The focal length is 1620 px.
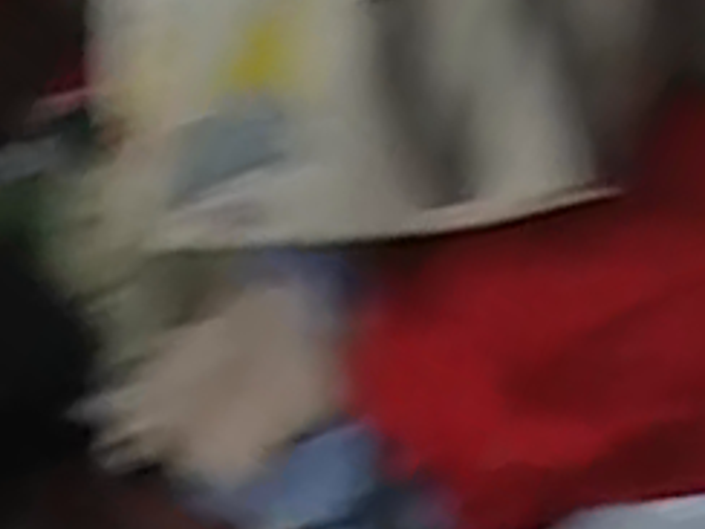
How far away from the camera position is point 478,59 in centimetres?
97.4

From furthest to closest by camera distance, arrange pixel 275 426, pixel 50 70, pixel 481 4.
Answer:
pixel 50 70 > pixel 275 426 > pixel 481 4

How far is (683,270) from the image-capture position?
3.276 ft

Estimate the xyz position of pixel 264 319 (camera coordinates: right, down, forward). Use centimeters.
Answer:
(-7.5, 4.6, 137.2)

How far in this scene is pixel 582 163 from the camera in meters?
0.983

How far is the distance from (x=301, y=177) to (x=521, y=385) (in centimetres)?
19.8

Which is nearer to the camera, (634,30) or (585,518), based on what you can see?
(634,30)

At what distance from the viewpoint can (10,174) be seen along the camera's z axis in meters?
1.710

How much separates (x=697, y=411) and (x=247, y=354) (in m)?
0.468

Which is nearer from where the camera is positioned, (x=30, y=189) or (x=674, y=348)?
(x=674, y=348)

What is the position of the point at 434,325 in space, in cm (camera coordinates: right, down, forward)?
(5.3, 3.9, 104.1)

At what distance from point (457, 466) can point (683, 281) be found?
20.6 cm

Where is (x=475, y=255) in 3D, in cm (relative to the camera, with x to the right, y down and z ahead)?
(7.7, -0.6, 101.5)

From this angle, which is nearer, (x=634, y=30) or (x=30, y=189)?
(x=634, y=30)

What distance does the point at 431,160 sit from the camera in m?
0.986

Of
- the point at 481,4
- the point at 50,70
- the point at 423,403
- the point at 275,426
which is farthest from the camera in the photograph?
the point at 50,70

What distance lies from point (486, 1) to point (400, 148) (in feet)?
0.339

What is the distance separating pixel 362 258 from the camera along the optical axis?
1030 mm

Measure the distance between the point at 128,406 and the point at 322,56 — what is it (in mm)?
535

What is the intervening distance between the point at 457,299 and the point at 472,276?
2.0cm

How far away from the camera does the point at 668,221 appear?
39.09 inches

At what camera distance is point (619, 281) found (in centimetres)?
100.5

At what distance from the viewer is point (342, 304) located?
1.053m
